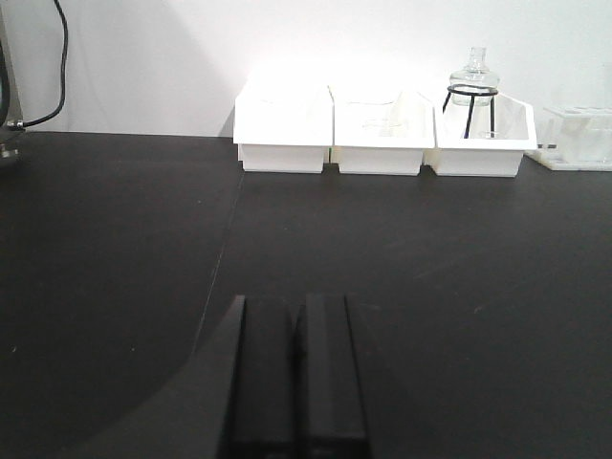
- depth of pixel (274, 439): 3 inches
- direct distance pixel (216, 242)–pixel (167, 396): 18 inches
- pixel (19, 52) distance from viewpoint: 34 inches
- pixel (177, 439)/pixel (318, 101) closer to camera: pixel (177, 439)
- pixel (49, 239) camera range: 21 inches
